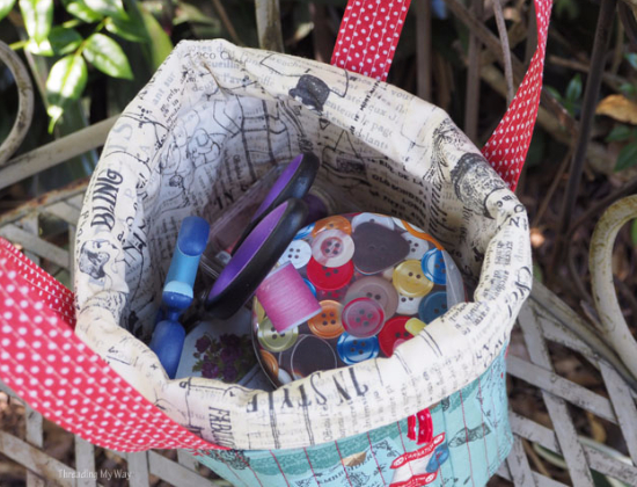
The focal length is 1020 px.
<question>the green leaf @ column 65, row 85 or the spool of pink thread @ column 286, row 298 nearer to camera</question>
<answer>The spool of pink thread.</answer>
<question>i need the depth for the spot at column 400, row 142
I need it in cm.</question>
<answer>About 62.9 centimetres.</answer>
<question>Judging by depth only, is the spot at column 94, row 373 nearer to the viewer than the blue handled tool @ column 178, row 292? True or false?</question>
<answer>true</answer>
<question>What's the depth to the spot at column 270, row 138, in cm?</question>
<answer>It's roughly 72.2 centimetres from the lens.</answer>
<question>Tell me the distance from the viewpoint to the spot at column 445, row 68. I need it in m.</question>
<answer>About 0.991 metres from the camera.</answer>
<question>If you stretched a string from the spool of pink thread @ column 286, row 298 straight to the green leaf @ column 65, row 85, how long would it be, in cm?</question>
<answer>approx 29.5 centimetres</answer>
